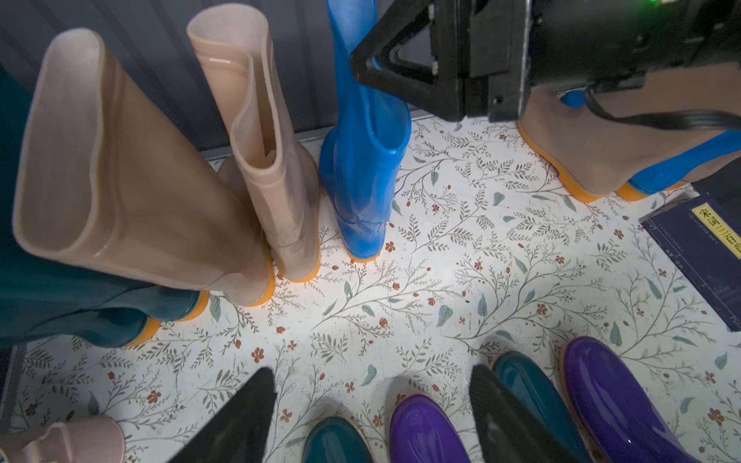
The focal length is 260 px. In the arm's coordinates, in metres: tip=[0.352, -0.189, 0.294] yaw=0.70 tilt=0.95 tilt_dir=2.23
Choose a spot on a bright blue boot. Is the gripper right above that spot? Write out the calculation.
Bright blue boot: pixel (353, 166)
Spot straight below the gripper: (359, 375)
Gap right in the image ~ -0.010 m
Gap up in the image ~ 0.146 m
Image right, in the arm's axes = (cos(yaw), sin(yaw)) = (cos(0.70), sin(0.70)) = (0.765, 0.644)
Image up, in the arm's axes = (-sin(yaw), cos(yaw)) = (-0.644, 0.765)
Move = gap right * image right + gap up * image up = -0.010 * (0.765, 0.644) + 0.146 * (-0.644, 0.765) = (-0.102, 0.105) m
Target = tip + move = (0.352, -0.189) + (-0.102, 0.105) = (0.250, -0.084) m
Length of the move = sqrt((-0.102)**2 + 0.105**2) = 0.146 m
Lined up (within 0.02 m)? 0.146 >= 0.02, so no
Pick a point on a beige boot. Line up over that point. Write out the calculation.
Beige boot: pixel (227, 31)
Spot straight below the gripper: (359, 375)
Gap right in the image ~ -0.109 m
Gap up in the image ~ 0.221 m
Image right, in the arm's axes = (cos(yaw), sin(yaw)) = (cos(0.70), sin(0.70)) = (0.765, 0.644)
Image up, in the arm's axes = (-sin(yaw), cos(yaw)) = (-0.644, 0.765)
Move = gap right * image right + gap up * image up = -0.109 * (0.765, 0.644) + 0.221 * (-0.644, 0.765) = (-0.226, 0.099) m
Target = tip + move = (0.352, -0.189) + (-0.226, 0.099) = (0.126, -0.090) m
Length of the move = sqrt((-0.226)**2 + 0.099**2) = 0.247 m
Lined up before the move (within 0.02 m)? 0.247 >= 0.02, so no
